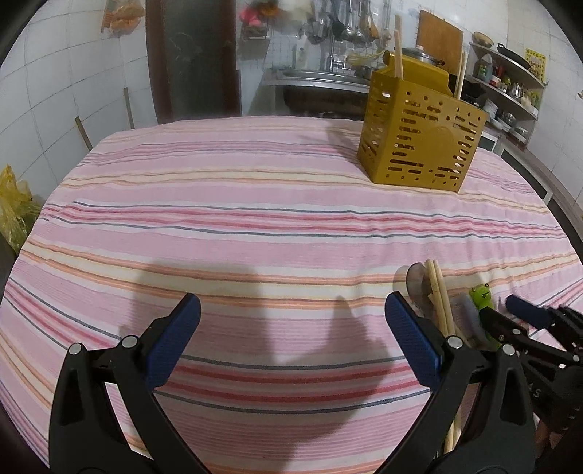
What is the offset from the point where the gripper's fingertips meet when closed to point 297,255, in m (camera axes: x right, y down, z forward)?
(0.005, -0.017, 0.043)

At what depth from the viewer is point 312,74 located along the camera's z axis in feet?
3.242

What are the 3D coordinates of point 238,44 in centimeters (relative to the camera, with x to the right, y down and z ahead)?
(-32.8, -117.1, 101.0)

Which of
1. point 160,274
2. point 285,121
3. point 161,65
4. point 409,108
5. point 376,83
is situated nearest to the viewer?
point 160,274

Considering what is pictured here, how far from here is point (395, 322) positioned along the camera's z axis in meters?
0.096

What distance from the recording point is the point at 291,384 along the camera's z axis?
0.108 m

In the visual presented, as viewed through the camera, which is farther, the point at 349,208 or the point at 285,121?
the point at 285,121

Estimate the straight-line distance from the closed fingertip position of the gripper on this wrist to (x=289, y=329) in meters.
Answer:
0.027

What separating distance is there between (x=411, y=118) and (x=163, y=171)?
0.984ft

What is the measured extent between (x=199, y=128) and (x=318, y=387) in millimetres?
401

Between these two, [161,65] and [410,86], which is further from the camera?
[161,65]

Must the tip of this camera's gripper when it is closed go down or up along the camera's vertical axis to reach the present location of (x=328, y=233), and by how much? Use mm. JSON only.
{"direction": "up", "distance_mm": 34}

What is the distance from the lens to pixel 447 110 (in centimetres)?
18.2

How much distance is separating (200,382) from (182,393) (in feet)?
0.048

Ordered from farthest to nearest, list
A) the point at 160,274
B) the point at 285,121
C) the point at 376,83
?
the point at 285,121 → the point at 376,83 → the point at 160,274

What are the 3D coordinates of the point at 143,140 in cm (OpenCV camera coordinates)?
(-26.5, -16.6, 31.5)

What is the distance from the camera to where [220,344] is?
12.2cm

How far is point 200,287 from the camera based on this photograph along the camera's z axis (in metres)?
0.148

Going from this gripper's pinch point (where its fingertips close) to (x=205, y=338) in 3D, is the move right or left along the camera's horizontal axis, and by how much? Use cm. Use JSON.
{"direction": "left", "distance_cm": 5.4}

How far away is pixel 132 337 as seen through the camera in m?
0.063

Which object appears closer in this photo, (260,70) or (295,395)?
(295,395)

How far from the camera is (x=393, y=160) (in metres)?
0.235

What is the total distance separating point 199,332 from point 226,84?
1.566 meters

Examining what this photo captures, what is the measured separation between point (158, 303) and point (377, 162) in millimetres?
259

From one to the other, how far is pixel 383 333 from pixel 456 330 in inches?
2.56

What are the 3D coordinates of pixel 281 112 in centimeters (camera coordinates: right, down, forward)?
(-5.0, -60.4, 101.7)

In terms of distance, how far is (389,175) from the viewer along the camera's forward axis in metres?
0.248
